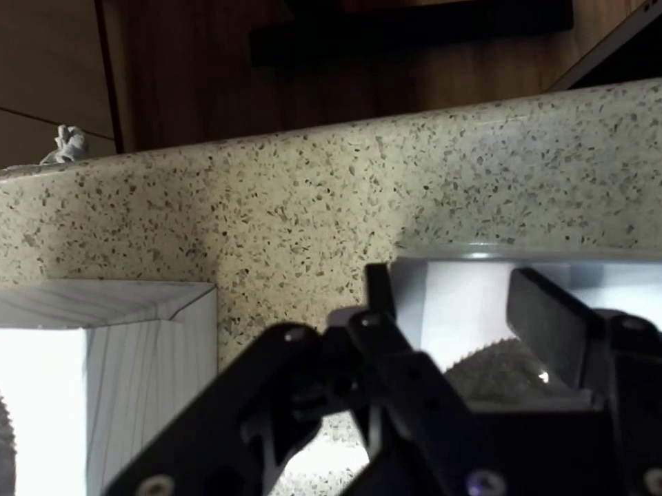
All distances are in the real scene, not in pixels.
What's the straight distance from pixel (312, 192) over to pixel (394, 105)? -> 89.2 cm.
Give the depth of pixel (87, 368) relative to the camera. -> 18.9 cm.
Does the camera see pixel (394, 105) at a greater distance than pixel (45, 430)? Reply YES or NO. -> YES.
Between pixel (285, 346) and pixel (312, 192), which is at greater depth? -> Pixel (312, 192).
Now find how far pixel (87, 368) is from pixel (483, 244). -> 20.8 cm.
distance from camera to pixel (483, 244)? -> 28.9 cm.
